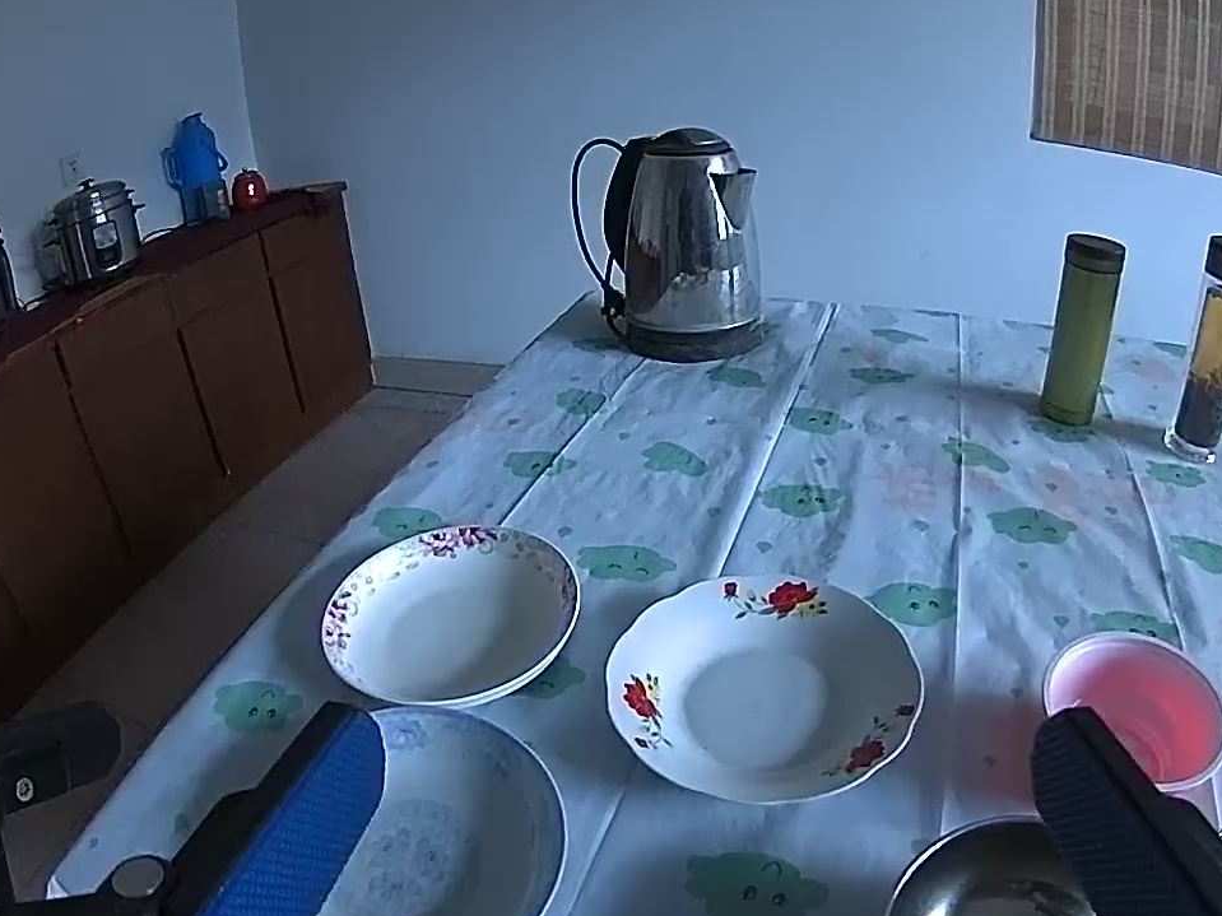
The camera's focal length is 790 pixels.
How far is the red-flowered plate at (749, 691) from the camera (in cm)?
44.4
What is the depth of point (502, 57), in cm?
201.0
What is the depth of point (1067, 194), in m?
1.81
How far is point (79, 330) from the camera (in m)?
1.45
